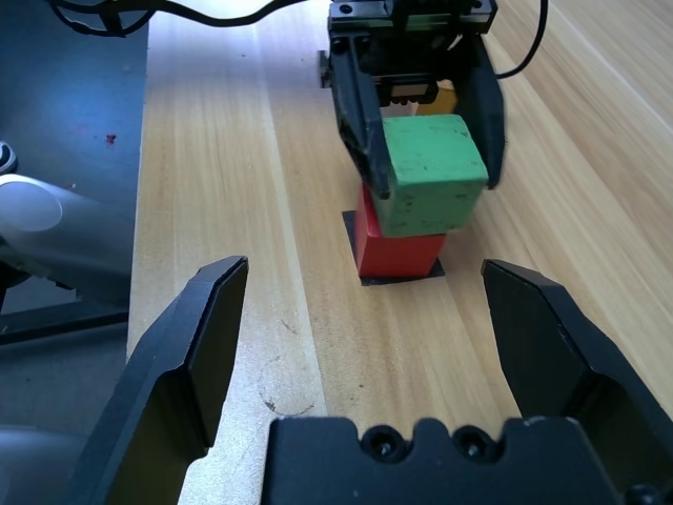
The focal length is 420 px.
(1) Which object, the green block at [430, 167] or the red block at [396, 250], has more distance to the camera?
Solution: The red block is deeper.
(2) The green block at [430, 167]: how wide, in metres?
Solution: Close to 0.039 metres.
